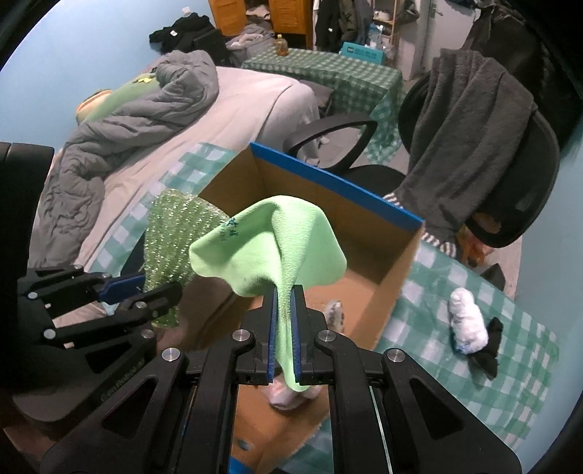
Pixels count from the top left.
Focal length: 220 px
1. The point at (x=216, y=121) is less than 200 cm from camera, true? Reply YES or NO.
YES
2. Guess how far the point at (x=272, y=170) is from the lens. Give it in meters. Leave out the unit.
0.285
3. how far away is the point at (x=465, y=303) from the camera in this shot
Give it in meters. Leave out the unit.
0.213
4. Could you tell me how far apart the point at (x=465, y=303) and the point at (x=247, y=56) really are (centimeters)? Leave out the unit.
206.9
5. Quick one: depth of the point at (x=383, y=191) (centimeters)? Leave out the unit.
59.4
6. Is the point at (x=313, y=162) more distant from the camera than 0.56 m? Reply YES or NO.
YES
